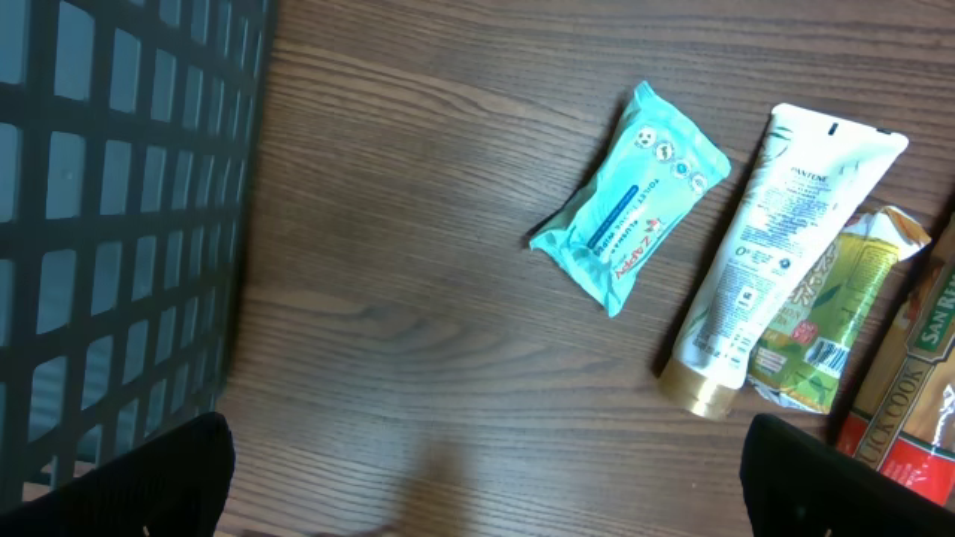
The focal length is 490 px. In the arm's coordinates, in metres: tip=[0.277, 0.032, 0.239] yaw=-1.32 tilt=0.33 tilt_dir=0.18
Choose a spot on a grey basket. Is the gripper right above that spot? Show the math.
Grey basket: at (135, 81)
Spot straight below the gripper: (469, 272)
Error right in the image ~ -0.122 m
Error up in the image ~ 0.090 m
Image right, in the arm's axes = (cos(yaw), sin(yaw)) = (cos(-1.32), sin(-1.32)) = (0.248, -0.969)
Image up, in the arm's axes = (-sin(yaw), cos(yaw)) = (0.969, 0.248)
Move = error right * image right + error up * image up = -0.122 * (0.248, -0.969) + 0.090 * (0.969, 0.248) = (0.057, 0.141) m
New position = tip + move = (0.277, 0.032) + (0.057, 0.141) = (0.334, 0.173) m
Distance to move = sqrt(0.057**2 + 0.141**2) = 0.152 m
Lined up (within 0.02 m)? 0.152 >= 0.02, so no
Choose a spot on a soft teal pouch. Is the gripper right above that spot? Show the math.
Soft teal pouch: at (664, 164)
Spot straight below the gripper: (469, 272)
Error right in the image ~ 0.122 m
Error up in the image ~ 0.074 m
Image right, in the arm's axes = (cos(yaw), sin(yaw)) = (cos(-1.32), sin(-1.32)) = (0.248, -0.969)
Image up, in the arm's axes = (-sin(yaw), cos(yaw)) = (0.969, 0.248)
Move = error right * image right + error up * image up = 0.122 * (0.248, -0.969) + 0.074 * (0.969, 0.248) = (0.102, -0.100) m
New position = tip + move = (0.277, 0.032) + (0.102, -0.100) = (0.379, -0.068) m
Distance to move = sqrt(0.102**2 + (-0.100)**2) = 0.143 m
Lined up (within 0.02 m)? 0.143 >= 0.02, so no
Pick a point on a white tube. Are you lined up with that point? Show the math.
White tube: at (827, 155)
Spot straight below the gripper: (469, 272)
Error right in the image ~ 0.229 m
Error up in the image ~ 0.082 m
Image right, in the arm's axes = (cos(yaw), sin(yaw)) = (cos(-1.32), sin(-1.32)) = (0.248, -0.969)
Image up, in the arm's axes = (-sin(yaw), cos(yaw)) = (0.969, 0.248)
Move = error right * image right + error up * image up = 0.229 * (0.248, -0.969) + 0.082 * (0.969, 0.248) = (0.136, -0.202) m
New position = tip + move = (0.277, 0.032) + (0.136, -0.202) = (0.413, -0.170) m
Distance to move = sqrt(0.136**2 + (-0.202)**2) = 0.244 m
Lined up (within 0.02 m)? 0.244 >= 0.02, so no
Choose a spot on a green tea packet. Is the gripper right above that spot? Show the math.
Green tea packet: at (800, 351)
Spot straight below the gripper: (469, 272)
Error right in the image ~ 0.209 m
Error up in the image ~ -0.042 m
Image right, in the arm's axes = (cos(yaw), sin(yaw)) = (cos(-1.32), sin(-1.32)) = (0.248, -0.969)
Image up, in the arm's axes = (-sin(yaw), cos(yaw)) = (0.969, 0.248)
Move = error right * image right + error up * image up = 0.209 * (0.248, -0.969) + (-0.042) * (0.969, 0.248) = (0.011, -0.213) m
New position = tip + move = (0.277, 0.032) + (0.011, -0.213) = (0.288, -0.181) m
Distance to move = sqrt(0.011**2 + (-0.213)**2) = 0.213 m
Lined up (within 0.02 m)? 0.213 >= 0.02, so no
